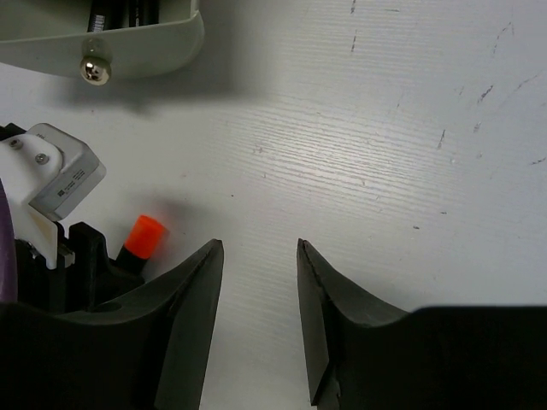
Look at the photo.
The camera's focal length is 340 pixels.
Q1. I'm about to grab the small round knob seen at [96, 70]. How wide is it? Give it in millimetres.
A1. Roughly 23 millimetres.

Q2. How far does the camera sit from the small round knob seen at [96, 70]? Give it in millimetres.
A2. Roughly 262 millimetres.

